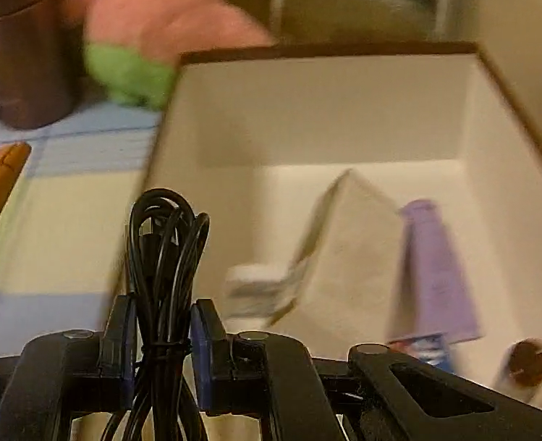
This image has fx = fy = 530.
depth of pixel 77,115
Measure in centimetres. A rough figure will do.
57 centimetres.
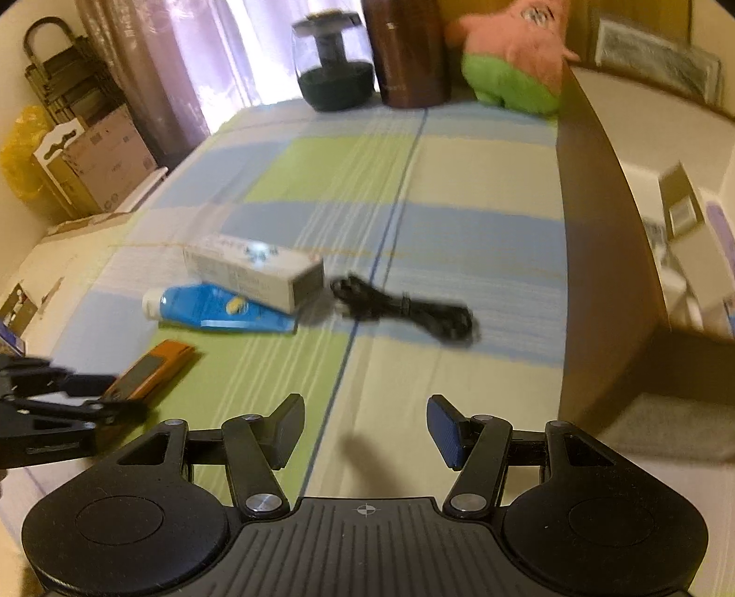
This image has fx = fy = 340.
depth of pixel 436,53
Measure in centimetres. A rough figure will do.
40 centimetres.
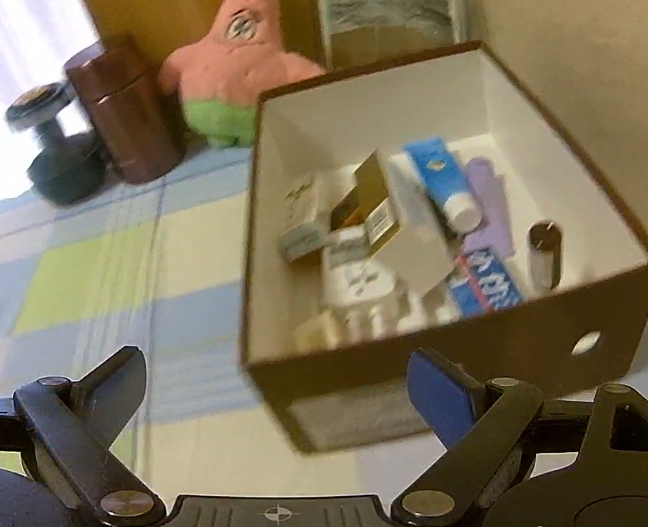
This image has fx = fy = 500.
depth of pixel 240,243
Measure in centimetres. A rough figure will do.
54 centimetres.
